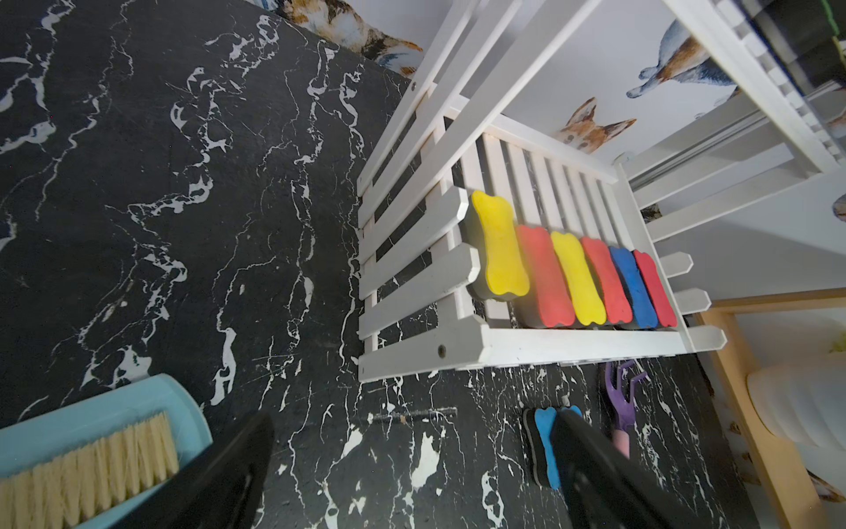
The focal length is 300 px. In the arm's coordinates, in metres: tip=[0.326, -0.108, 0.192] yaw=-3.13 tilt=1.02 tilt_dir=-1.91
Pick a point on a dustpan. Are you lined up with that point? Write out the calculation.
Dustpan: at (77, 423)
Spot straight below the gripper: (303, 418)
Gap right in the picture ~ -0.133 m
Gap up in the picture ~ -0.001 m
Picture right, in the arm's axes = (cos(yaw), sin(yaw)) = (cos(-3.13), sin(-3.13)) = (-1.000, -0.012)
Picture up, in the arm's axes = (-sin(yaw), cos(yaw)) = (0.012, -1.000)
Move = gap right * picture right + gap up * picture up = -0.133 * (-1.000, -0.012) + (-0.001) * (0.012, -1.000) = (0.133, 0.003) m
Target = tip + move = (0.326, -0.108) + (0.133, 0.003) = (0.459, -0.105) m
Length of the move = sqrt(0.133**2 + 0.003**2) = 0.133 m
Lined up (within 0.02 m)? 0.133 >= 0.02, so no
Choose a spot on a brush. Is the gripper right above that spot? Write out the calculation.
Brush: at (142, 460)
Spot straight below the gripper: (303, 418)
Gap right in the picture ~ -0.094 m
Gap up in the picture ~ -0.021 m
Picture right, in the arm's axes = (cos(yaw), sin(yaw)) = (cos(-3.13), sin(-3.13)) = (-1.000, -0.012)
Picture up, in the arm's axes = (-sin(yaw), cos(yaw)) = (0.012, -1.000)
Move = gap right * picture right + gap up * picture up = -0.094 * (-1.000, -0.012) + (-0.021) * (0.012, -1.000) = (0.094, 0.022) m
Target = tip + move = (0.326, -0.108) + (0.094, 0.022) = (0.420, -0.086) m
Length of the move = sqrt(0.094**2 + 0.022**2) = 0.097 m
Lined up (within 0.02 m)? 0.097 >= 0.02, so no
